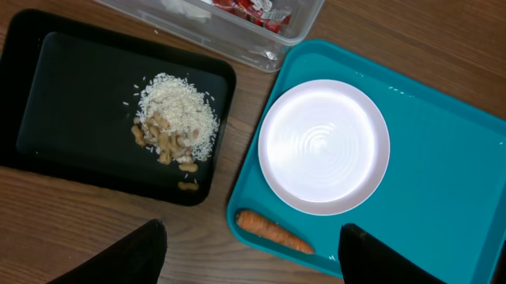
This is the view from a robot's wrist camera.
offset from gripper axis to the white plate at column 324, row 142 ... Right 102mm / down 90mm
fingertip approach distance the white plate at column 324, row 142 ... 262mm
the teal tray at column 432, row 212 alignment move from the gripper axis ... Right 276mm / down 197mm
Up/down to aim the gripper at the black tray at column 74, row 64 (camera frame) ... Up
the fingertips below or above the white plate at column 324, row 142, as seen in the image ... Below
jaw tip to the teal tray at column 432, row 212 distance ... 412mm
